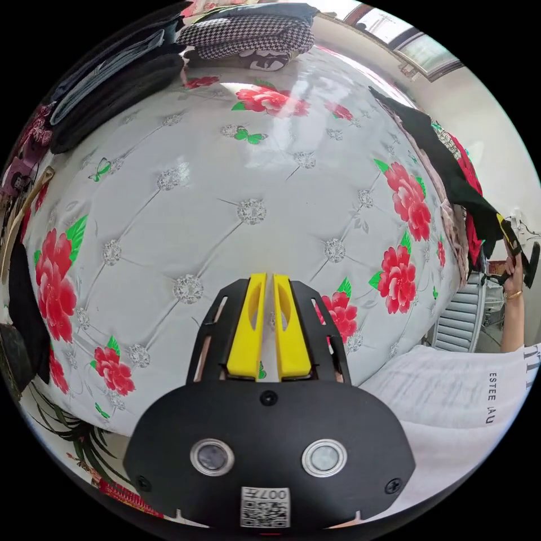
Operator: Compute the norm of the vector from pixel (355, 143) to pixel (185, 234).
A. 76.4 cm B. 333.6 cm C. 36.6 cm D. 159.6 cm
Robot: C
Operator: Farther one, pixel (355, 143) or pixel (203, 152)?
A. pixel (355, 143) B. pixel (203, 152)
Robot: A
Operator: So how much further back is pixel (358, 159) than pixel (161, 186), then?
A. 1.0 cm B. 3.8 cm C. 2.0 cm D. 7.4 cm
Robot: D
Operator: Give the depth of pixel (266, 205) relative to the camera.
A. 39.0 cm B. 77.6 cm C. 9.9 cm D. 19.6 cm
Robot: D
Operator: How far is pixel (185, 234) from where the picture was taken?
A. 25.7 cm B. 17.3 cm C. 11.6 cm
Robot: B
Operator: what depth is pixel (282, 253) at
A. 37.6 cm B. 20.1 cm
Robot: B
